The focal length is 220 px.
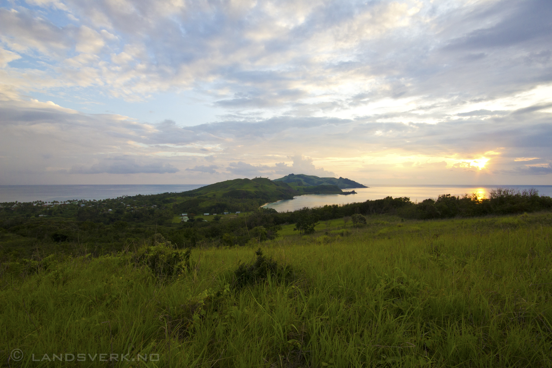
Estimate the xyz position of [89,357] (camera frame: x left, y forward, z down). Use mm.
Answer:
(1504, 1812, 1400)

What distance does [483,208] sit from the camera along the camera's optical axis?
3195cm

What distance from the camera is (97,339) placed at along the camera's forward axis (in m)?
2.08

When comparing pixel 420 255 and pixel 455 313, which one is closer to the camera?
pixel 455 313

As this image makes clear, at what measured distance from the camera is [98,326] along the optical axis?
2.24m

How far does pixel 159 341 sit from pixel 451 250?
17.6 feet

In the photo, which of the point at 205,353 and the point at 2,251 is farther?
the point at 2,251

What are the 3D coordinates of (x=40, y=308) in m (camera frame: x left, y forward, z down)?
(2.85, 2.71, 1.51)

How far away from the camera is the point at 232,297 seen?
282 centimetres

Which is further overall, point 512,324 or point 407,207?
point 407,207

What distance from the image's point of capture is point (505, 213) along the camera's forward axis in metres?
27.8

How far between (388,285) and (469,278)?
3.85 feet

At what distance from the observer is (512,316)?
2.37 meters

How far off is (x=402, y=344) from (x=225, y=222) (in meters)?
56.6

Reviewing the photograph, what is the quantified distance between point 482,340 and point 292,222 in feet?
193

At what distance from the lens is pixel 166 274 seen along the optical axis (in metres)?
3.48

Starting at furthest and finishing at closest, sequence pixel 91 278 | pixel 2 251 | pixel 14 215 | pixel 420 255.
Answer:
1. pixel 14 215
2. pixel 2 251
3. pixel 420 255
4. pixel 91 278

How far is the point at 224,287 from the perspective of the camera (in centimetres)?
309

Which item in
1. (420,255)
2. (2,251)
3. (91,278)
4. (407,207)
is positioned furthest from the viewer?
(407,207)

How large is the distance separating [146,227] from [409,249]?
54.6m

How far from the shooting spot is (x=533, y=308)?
92.7 inches

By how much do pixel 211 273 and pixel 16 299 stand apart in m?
2.40

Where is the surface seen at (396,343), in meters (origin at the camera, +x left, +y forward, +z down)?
(-1.11, 2.07, 1.47)
